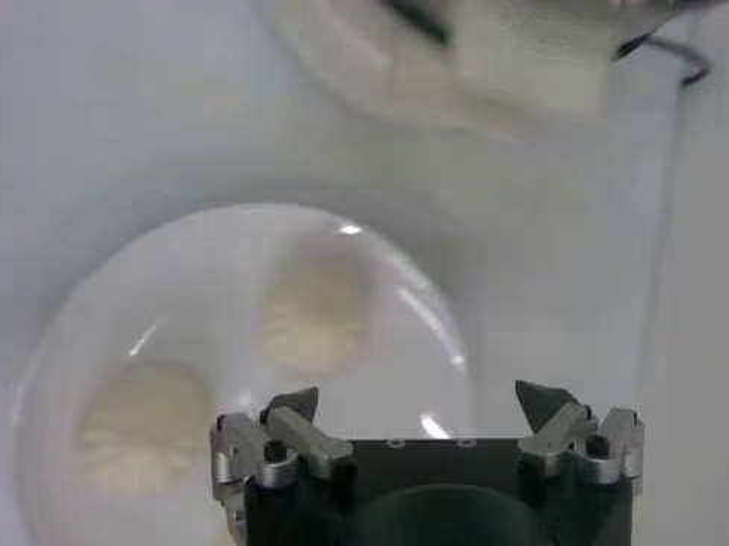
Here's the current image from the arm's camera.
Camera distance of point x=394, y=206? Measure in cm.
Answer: The depth is 40.2 cm.
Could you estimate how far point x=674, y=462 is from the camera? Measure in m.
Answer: Approximately 0.430 m.
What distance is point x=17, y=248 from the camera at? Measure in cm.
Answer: Depth: 32.8 cm.
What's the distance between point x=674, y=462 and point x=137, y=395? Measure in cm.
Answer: Around 46.1 cm.
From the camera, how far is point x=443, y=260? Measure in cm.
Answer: Roughly 41.5 cm.
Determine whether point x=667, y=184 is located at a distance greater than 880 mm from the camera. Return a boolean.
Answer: False
